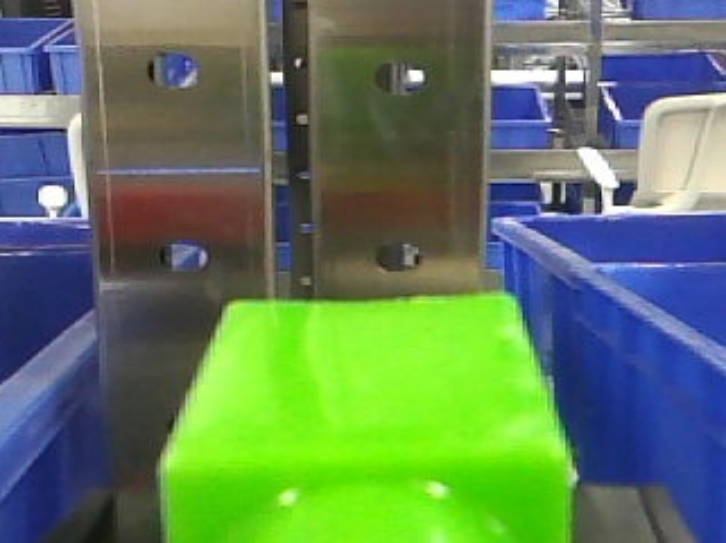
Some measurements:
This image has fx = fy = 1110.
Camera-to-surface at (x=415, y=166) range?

295 mm, roughly.

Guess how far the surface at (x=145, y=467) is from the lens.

Approximately 307 mm.

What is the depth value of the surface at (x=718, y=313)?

It's about 657 mm away.

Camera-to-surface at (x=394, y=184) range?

Around 296 mm.

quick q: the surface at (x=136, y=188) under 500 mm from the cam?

Yes

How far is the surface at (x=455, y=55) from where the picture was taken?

Estimated at 285 mm.

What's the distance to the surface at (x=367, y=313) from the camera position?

Depth: 114 mm.

